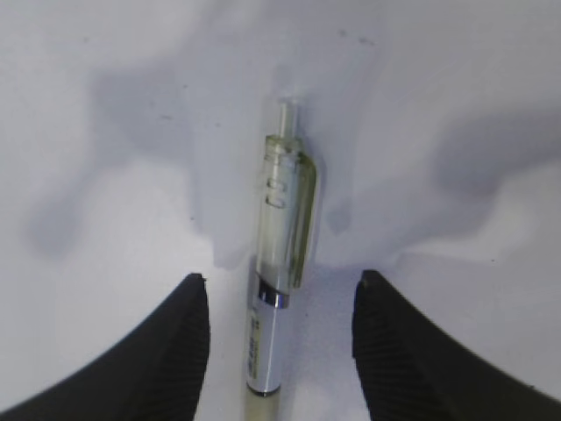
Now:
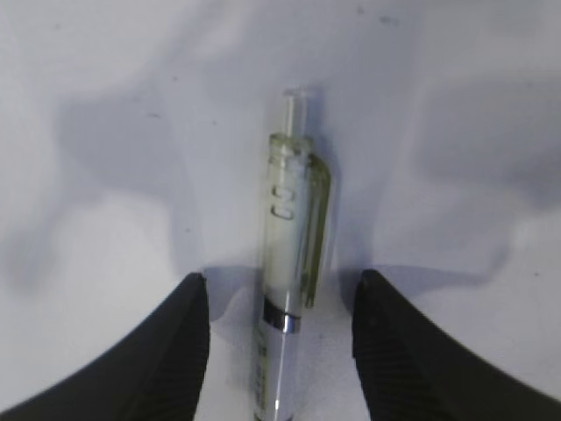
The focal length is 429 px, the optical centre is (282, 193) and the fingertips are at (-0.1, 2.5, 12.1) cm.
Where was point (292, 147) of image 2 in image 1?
[284, 147]
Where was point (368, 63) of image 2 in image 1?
[349, 77]
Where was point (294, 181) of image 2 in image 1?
[286, 176]
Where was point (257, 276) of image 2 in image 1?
[252, 257]
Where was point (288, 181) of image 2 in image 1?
[281, 176]
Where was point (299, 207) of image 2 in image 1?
[289, 198]
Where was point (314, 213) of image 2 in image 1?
[302, 205]
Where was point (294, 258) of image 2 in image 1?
[285, 242]
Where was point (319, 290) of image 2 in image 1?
[305, 272]
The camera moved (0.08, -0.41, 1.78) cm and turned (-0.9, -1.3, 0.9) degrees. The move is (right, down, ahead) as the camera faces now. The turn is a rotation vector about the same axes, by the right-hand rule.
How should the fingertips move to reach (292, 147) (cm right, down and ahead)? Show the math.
Same point in image 1: (284, 147)
Lens distortion: small
Corrected for the turn = (284, 147) rotated by (0.9, 1.3, -0.9) degrees = (293, 140)
Disparity in y = 140 − 147 = -7 px, too small to triangulate
Depth ≈ 10.2 cm
Right of the camera = (x − centre x) × depth / focal length = (292 − 282) × 10.2 / 429 = 0.2 cm
Down from the camera = (y − centre y) × depth / focal length = (147 − 193) × 10.2 / 429 = -1.1 cm
Offset = (right, down, depth) − fingertips = (0.2, -1.1, 10.2) − (-0.1, 2.5, 12.1) = (0.3, -3.6, -1.9) cm
Would closing now pinch that exact spot? no
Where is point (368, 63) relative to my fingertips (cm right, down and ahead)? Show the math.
Same point in image 1: (349, 77)
Lens distortion: small, but the point shifts too little to triangulate reliably
Depth ≈ 10.2 cm
Right of the camera = (x − centre x) × depth / focal length = (368 − 282) × 10.2 / 429 = 2.0 cm
Down from the camera = (y − centre y) × depth / focal length = (63 − 193) × 10.2 / 429 = -3.1 cm
Offset = (right, down, depth) − fingertips = (2.0, -3.1, 10.2) − (-0.1, 2.5, 12.1) = (2.1, -5.6, -1.9) cm
Would closing now pinch that exact spot? no
